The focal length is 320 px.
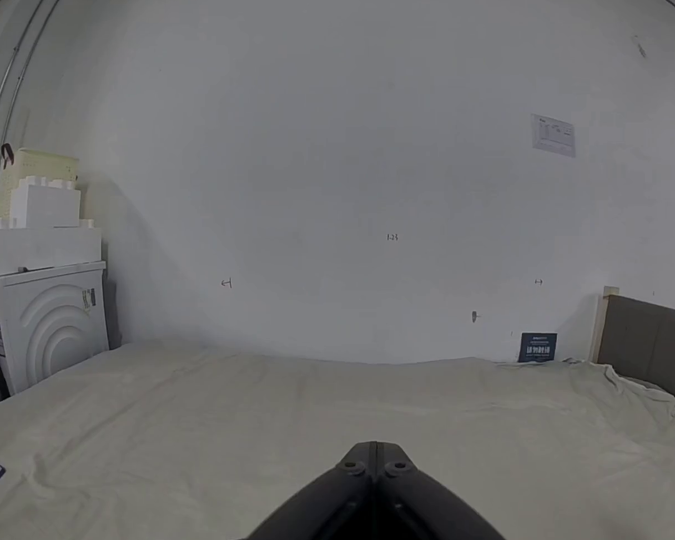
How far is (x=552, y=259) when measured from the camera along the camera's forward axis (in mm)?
1073

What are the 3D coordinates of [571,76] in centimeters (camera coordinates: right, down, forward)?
(102.0, -94.6, 100.4)

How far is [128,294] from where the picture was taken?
1.279 metres

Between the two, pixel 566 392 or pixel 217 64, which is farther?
pixel 217 64

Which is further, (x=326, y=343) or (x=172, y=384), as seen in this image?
(x=326, y=343)

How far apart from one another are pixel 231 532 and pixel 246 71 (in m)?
1.486

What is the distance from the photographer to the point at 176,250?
4.061 ft

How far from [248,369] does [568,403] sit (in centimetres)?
98.9

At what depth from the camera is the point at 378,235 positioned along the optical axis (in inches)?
45.01

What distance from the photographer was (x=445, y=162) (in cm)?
110.2

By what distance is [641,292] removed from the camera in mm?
1014

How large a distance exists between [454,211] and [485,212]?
0.409 feet

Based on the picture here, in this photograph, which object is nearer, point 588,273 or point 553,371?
point 553,371

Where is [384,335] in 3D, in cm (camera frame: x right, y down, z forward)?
(17.7, 24.6, 115.7)

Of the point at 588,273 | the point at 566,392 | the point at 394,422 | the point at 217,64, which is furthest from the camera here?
the point at 217,64

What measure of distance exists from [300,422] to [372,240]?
0.701 m

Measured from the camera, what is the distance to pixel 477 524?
0.051 meters

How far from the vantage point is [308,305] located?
118.3 centimetres

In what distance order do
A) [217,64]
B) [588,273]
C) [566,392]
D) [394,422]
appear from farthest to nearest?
[217,64] → [588,273] → [566,392] → [394,422]

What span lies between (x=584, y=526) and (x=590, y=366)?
2.853 ft

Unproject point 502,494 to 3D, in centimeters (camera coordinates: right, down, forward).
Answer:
(27.2, 37.8, 38.7)

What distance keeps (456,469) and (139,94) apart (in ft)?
6.222

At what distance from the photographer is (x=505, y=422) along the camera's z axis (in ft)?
2.022
